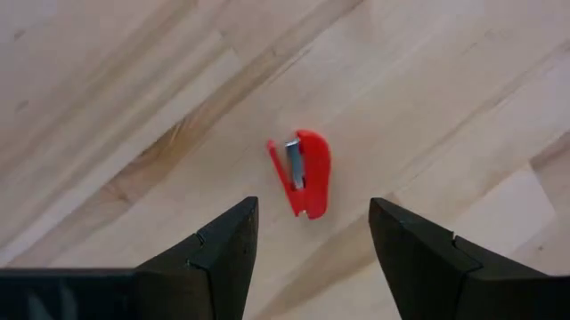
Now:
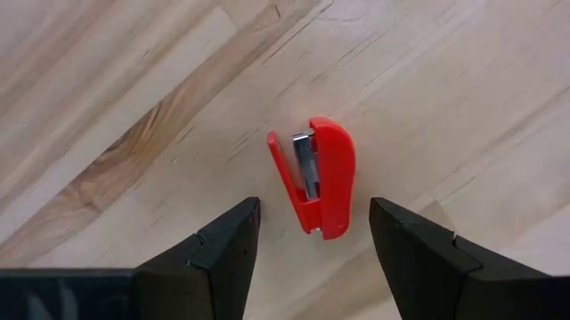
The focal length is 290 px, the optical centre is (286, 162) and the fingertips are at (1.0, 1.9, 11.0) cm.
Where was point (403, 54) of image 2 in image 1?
[368, 80]
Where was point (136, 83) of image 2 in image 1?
[166, 103]
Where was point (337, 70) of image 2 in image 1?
[319, 93]
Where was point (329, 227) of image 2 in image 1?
[312, 209]
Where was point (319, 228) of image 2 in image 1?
[305, 210]
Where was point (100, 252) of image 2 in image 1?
[130, 236]
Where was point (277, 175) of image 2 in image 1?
[273, 171]
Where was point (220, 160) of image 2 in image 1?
[229, 161]
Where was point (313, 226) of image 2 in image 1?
[301, 209]
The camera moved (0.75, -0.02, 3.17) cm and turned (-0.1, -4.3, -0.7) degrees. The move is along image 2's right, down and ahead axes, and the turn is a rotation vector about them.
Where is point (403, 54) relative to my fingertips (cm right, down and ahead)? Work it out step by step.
Same point in image 1: (368, 80)
Lens distortion: small
Without the rotation = (368, 80) rotated by (0.1, 4.3, 0.7) degrees = (393, 79)
Parallax in y = 79 - 54 = 25 px
Pixels from centre = 79 - 162 = -83 px
Depth = (focal length × move down - pixels from centre × move ahead) / parallax = (290 × (-0.02) - (-83) × 3.17) / 25 = (-5.8 - (-263.11)) / 25 = 257.31 / 25 = 10.3 cm
Right of the camera = (x - centre x) × depth / focal length = (403 - 286) × 10.3 / 290 = 4.2 cm
Down from the camera = (y - centre y) × depth / focal length = (54 - 162) × 10.3 / 290 = -3.8 cm
From the fingertips = (right, down, depth) - fingertips = (4.2, -3.8, 10.3) - (1.0, 1.9, 11.0) = (3.2, -5.7, -0.7) cm
Between the fingers? no
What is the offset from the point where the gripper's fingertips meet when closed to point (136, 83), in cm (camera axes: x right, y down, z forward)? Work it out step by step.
Same point in image 1: (166, 103)
Lens distortion: small
Without the rotation = (166, 103) rotated by (0.1, 4.3, 0.7) degrees = (191, 103)
Parallax in x = 191 - 136 = 55 px
Pixels from centre = 191 - 286 = -95 px
Depth = (focal length × move right - pixels from centre × move ahead) / parallax = (290 × 0.75 - (-95) × 3.17) / 55 = (217.5 - (-301.15)) / 55 = 518.65 / 55 = 9.4 cm
Right of the camera = (x - centre x) × depth / focal length = (136 - 286) × 9.4 / 290 = -4.9 cm
Down from the camera = (y - centre y) × depth / focal length = (83 - 162) × 9.4 / 290 = -2.6 cm
From the fingertips = (right, down, depth) - fingertips = (-4.9, -2.6, 9.4) - (1.0, 1.9, 11.0) = (-5.9, -4.5, -1.6) cm
Between the fingers? no
